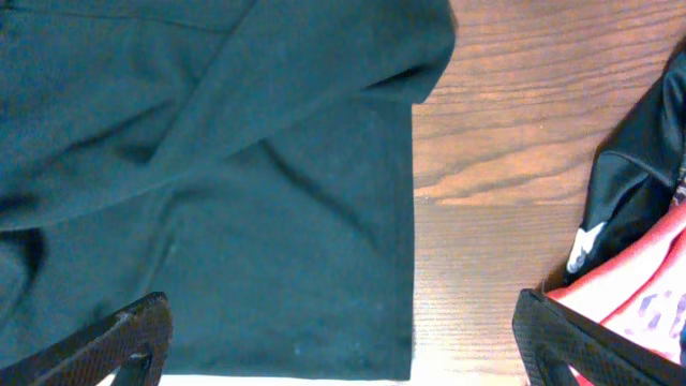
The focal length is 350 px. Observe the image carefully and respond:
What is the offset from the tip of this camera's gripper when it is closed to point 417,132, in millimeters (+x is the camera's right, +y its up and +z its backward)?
(60, 80, -171)

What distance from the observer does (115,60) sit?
26.6 centimetres

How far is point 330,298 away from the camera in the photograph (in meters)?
0.310

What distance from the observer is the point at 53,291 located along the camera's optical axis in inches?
12.93

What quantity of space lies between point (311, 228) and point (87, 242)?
0.674ft

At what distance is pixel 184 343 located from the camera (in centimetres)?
33.5

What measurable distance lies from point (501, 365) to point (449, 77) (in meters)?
0.260

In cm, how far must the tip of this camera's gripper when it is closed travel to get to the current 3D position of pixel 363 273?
21.1

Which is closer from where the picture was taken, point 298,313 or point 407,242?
point 407,242

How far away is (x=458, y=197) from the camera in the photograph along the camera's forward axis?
0.910ft

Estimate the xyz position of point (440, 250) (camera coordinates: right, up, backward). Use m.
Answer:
(0.084, -0.049, -0.291)

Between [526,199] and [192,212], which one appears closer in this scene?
[526,199]

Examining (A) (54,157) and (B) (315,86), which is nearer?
(B) (315,86)

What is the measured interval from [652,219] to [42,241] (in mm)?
508

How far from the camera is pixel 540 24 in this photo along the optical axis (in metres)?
0.240

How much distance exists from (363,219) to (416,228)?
4.4 cm

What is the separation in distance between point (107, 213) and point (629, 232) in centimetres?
42.5

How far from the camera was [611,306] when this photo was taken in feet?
0.888

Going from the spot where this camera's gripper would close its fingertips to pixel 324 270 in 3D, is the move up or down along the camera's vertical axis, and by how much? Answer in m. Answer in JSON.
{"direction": "down", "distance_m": 0.034}

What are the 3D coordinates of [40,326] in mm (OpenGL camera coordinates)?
(-296, -134, -341)

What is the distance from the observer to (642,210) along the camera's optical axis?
257mm

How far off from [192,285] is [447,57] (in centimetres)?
28.8

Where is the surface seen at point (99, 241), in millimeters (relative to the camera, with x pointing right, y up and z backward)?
(-217, -45, -310)

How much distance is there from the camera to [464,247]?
28.8 centimetres

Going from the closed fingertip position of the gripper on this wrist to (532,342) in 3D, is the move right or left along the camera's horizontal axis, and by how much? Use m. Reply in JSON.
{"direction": "right", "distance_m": 0.047}
